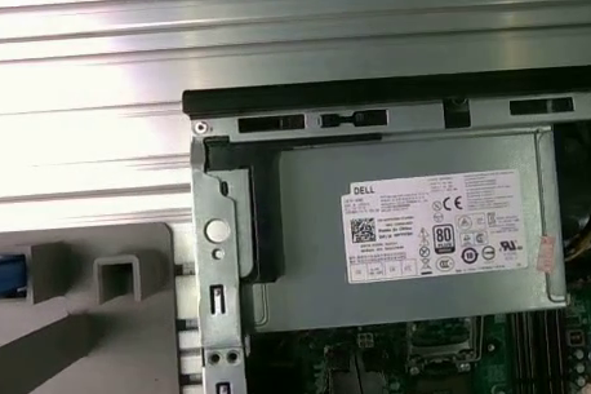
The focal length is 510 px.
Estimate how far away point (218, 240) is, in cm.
20.3
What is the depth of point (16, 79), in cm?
37.4
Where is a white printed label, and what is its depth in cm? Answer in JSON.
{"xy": [450, 224], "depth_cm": 21.7}
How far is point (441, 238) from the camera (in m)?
0.217
